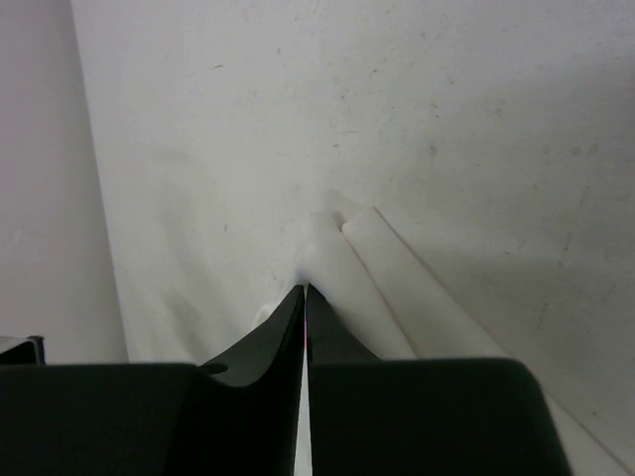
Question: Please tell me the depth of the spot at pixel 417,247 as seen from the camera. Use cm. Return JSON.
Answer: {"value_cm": 12.0}

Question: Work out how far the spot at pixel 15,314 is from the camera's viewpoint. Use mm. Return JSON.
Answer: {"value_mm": 550}

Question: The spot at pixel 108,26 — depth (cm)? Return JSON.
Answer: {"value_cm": 35.8}

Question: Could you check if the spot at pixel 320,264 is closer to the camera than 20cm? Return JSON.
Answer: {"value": true}

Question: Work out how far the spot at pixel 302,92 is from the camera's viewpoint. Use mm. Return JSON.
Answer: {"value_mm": 150}

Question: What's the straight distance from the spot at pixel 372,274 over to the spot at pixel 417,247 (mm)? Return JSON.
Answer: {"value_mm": 19}

